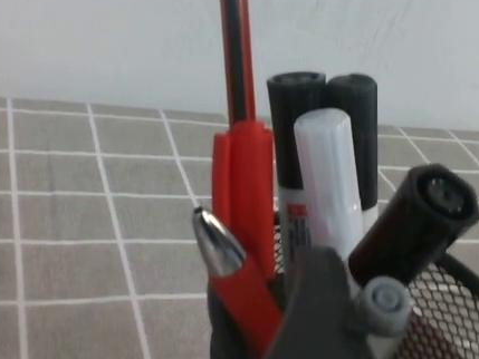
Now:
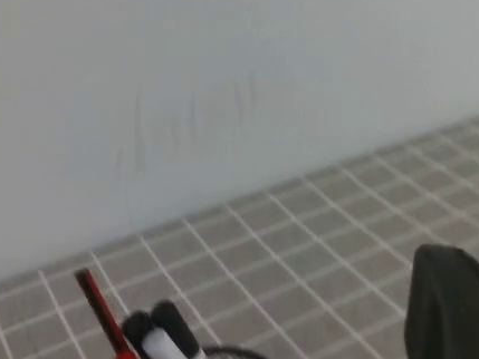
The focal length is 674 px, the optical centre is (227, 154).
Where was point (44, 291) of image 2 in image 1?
[86, 127]
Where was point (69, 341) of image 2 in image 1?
[101, 195]
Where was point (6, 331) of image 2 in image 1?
[19, 152]
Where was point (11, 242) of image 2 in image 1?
[67, 48]
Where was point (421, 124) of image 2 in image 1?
out of view
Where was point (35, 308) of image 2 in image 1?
[67, 141]
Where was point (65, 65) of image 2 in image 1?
out of view
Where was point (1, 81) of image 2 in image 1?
out of view
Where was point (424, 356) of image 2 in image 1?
on the gripper
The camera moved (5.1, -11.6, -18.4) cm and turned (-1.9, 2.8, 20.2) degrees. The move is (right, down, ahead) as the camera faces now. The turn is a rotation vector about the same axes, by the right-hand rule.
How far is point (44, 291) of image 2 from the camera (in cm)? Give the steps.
Match in image 1: (86, 127)
Lens distortion: small
Without the rotation = (86, 127) rotated by (1.9, -2.8, -20.2) degrees = (47, 161)
Shift in y = 161 - 291 = -130 px
Pixels from centre = 161 - 154 = 7 px
Depth = (focal length * move down - pixels from centre * move ahead) / shift = (674 * (-11.6) - 7 * (-18.4)) / (-130) = (-7818.4 - (-128.8)) / (-130) = -7689.6 / (-130) = 59.2 cm
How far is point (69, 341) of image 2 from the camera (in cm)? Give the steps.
Match in image 1: (101, 195)
Lens distortion: small
Without the rotation = (101, 195) rotated by (1.9, -2.8, -20.2) degrees = (86, 220)
Shift in y = 220 - 341 = -121 px
Pixels from centre = 220 - 154 = 66 px
Depth = (focal length * move down - pixels from centre * move ahead) / shift = (674 * (-11.6) - 66 * (-18.4)) / (-121) = (-7818.4 - (-1214.4)) / (-121) = -6604 / (-121) = 54.6 cm
